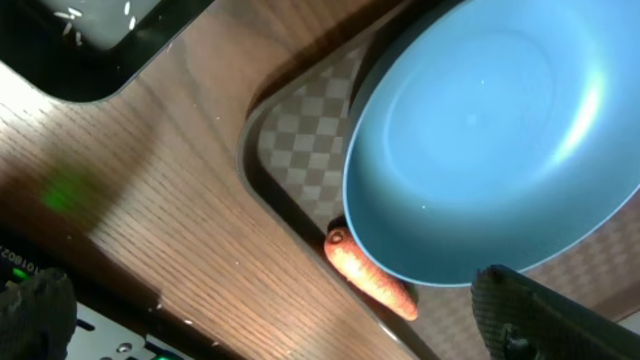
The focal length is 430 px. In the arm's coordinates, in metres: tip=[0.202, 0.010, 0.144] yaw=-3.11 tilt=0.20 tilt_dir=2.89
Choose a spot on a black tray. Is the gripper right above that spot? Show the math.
Black tray: at (80, 73)
Where the gripper would land: (214, 65)
Gap right in the image ~ -0.064 m
Gap up in the image ~ 0.006 m
Image right, in the arm's axes = (cos(yaw), sin(yaw)) = (cos(-3.11), sin(-3.11)) = (-1.000, -0.032)
Image up, in the arm's axes = (-sin(yaw), cos(yaw)) = (0.032, -1.000)
Move = gap right * image right + gap up * image up = -0.064 * (-1.000, -0.032) + 0.006 * (0.032, -1.000) = (0.064, -0.004) m
Target = tip + move = (0.202, 0.010) + (0.064, -0.004) = (0.266, 0.006) m
Distance to move = sqrt(0.064**2 + (-0.004)**2) = 0.064 m
Lined up (within 0.02 m)? 0.064 >= 0.02, so no
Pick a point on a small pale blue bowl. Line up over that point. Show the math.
Small pale blue bowl: at (520, 118)
Where the gripper would land: (214, 65)
Gap right in the image ~ 0.195 m
Gap up in the image ~ -0.042 m
Image right, in the arm's axes = (cos(yaw), sin(yaw)) = (cos(-3.11), sin(-3.11)) = (-1.000, -0.032)
Image up, in the arm's axes = (-sin(yaw), cos(yaw)) = (0.032, -1.000)
Move = gap right * image right + gap up * image up = 0.195 * (-1.000, -0.032) + (-0.042) * (0.032, -1.000) = (-0.196, 0.036) m
Target = tip + move = (0.202, 0.010) + (-0.196, 0.036) = (0.006, 0.046) m
Distance to move = sqrt((-0.196)**2 + 0.036**2) = 0.199 m
Lined up to begin with (within 0.02 m)? 0.199 >= 0.02, so no
